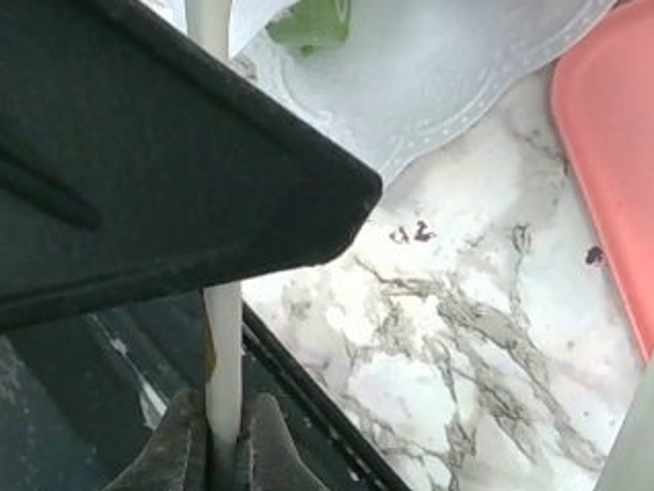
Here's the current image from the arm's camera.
What's the distance to pixel (362,218) from the camera position? roughly 10.2 cm
I need to know which of pixel (110,405) and pixel (192,222) is farther from the camera. pixel (110,405)
What's the spatial distance between pixel (354,350) and pixel (124,1)? roughly 33.1 cm
Is pixel (288,284) more than 30 cm from where the picture was taken? Reply YES or NO. YES
